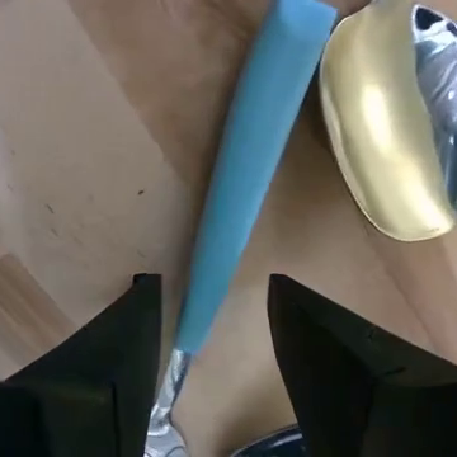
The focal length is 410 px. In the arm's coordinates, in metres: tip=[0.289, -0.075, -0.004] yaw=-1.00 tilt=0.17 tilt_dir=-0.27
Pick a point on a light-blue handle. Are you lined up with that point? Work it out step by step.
Light-blue handle: pixel (296, 27)
Going straight down, the gripper lands at: (225, 295)
Error right in the picture ≈ 0.011 m
Error up in the picture ≈ 0.063 m
Picture right, in the arm's axes = (cos(yaw), sin(yaw)) = (cos(-1.00), sin(-1.00)) = (0.540, -0.841)
Picture up, in the arm's axes = (-sin(yaw), cos(yaw)) = (0.841, 0.540)
Move = error right × picture right + error up × picture up = 0.011 × (0.540, -0.841) + 0.063 × (0.841, 0.540) = (0.059, 0.025) m
New position = tip + move = (0.289, -0.075) + (0.059, 0.025) = (0.348, -0.050) m
Distance to move = √(0.059² + 0.025²) = 0.064 m
Lined up (within 0.02 m)? 0.064 ≥ 0.02, so no
